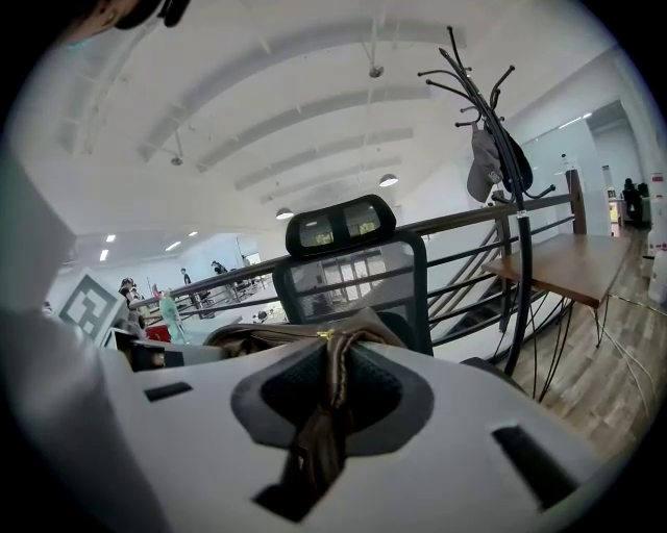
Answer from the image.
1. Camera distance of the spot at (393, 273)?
0.48 m
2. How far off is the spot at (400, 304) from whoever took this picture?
0.47 m
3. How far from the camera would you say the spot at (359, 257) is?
0.51 m
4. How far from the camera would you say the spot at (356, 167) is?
4.28 m
